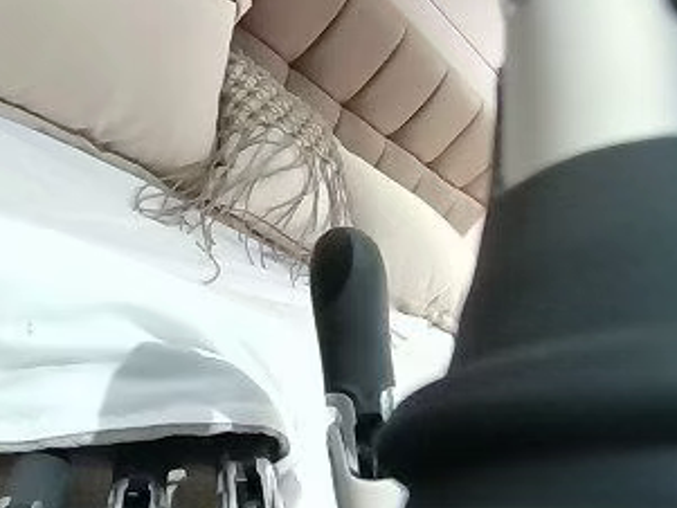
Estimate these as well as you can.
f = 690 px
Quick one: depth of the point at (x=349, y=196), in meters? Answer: around 1.274 m
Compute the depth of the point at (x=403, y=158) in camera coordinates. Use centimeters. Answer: around 171.1 cm
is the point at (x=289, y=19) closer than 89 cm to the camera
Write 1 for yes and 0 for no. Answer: 0
